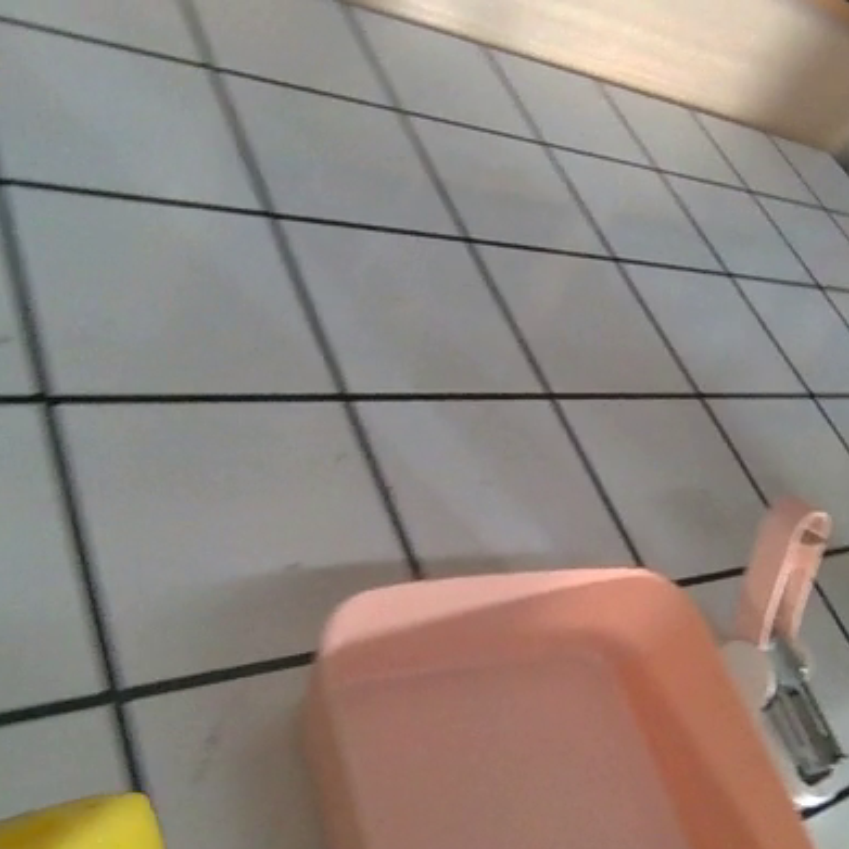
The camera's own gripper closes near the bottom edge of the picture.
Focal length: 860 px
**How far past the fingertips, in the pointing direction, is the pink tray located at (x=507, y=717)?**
around 15.1 centimetres

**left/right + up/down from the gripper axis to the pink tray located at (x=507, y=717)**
1.5 centimetres left, 10.5 centimetres down

